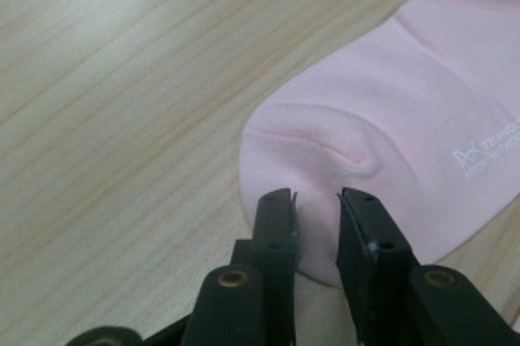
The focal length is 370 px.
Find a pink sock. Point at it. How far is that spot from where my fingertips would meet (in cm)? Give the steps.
Where the fingertips would meet: pixel (313, 203), depth: about 11.2 cm
Pink sock: pixel (435, 115), depth: about 11.7 cm
Forward = object depth - fingertip depth = 11.7 - 11.2 = 0.5 cm
Right of the fingertips: about 3.9 cm
Down from the fingertips: about -2.8 cm
Straight-line distance = sqrt(forward^2 + right^2 + down^2) = sqrt(0.5^2 + 3.9^2 + (-2.8)^2) = 4.8 cm
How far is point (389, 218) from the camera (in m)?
0.082
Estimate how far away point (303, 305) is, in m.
0.108
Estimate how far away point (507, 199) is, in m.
0.123
